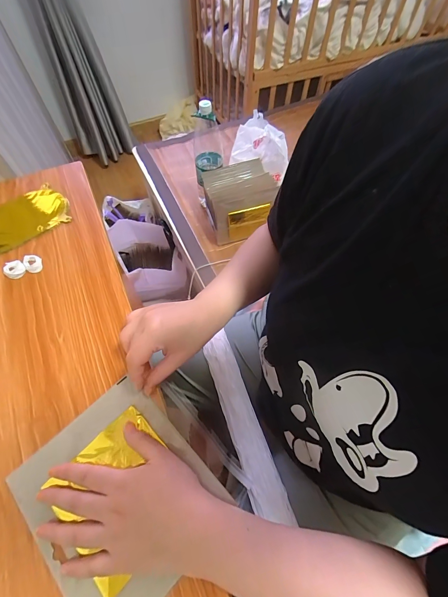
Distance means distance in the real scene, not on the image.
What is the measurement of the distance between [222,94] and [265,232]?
1.36m

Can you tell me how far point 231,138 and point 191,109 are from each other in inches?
33.94

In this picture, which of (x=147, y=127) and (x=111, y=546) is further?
(x=147, y=127)

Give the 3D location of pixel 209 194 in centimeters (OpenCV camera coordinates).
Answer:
(-4.2, -29.9, 80.6)

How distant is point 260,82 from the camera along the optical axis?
1165mm

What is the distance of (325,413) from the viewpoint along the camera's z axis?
286 mm

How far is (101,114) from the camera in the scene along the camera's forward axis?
1.73 m

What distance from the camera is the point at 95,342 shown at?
0.38m

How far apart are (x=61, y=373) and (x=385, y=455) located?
0.37 m

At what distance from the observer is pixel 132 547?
9.90 inches

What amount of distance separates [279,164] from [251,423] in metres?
0.78

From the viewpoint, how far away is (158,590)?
25.7 cm

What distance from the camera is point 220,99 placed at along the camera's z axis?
58.16 inches

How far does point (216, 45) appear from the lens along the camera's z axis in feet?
4.21

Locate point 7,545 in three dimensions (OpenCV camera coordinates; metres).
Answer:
(-0.212, 0.241, 0.275)

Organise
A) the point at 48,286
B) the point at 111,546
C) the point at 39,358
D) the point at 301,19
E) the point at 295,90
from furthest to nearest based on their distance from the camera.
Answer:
the point at 295,90, the point at 301,19, the point at 48,286, the point at 39,358, the point at 111,546

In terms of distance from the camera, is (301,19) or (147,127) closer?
(301,19)

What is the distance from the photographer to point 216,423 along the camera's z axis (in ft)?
1.82

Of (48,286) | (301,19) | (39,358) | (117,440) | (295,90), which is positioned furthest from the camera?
(295,90)

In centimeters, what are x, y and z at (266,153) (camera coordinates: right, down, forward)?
(14.2, -48.6, 94.1)

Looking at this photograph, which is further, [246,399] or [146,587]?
[246,399]

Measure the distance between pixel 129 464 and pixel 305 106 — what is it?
4.786 feet

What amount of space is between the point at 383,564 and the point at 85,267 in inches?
19.92
